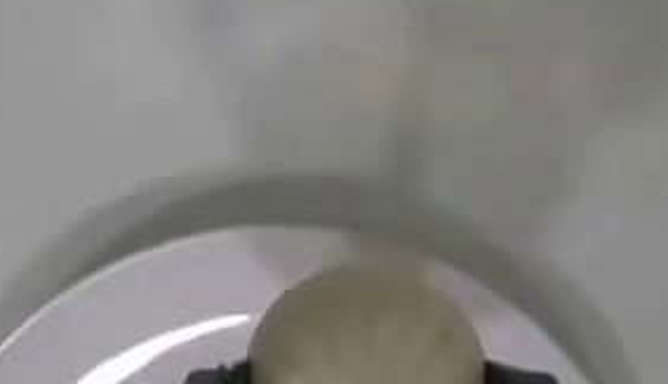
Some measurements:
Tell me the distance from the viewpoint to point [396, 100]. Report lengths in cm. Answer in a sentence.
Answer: Looking through the camera, point [396, 100] is about 34.1 centimetres away.
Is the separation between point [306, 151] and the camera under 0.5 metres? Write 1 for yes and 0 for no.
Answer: 1
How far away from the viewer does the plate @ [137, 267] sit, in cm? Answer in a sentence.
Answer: The plate @ [137, 267] lies at roughly 30.8 centimetres from the camera.
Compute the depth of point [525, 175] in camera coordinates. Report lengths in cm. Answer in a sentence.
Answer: The depth of point [525, 175] is 34.1 centimetres.
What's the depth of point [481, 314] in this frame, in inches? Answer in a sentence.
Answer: Point [481, 314] lies at roughly 12.5 inches from the camera.
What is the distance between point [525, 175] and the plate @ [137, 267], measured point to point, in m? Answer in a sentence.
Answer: The segment joining point [525, 175] and the plate @ [137, 267] has a length of 0.171 metres.
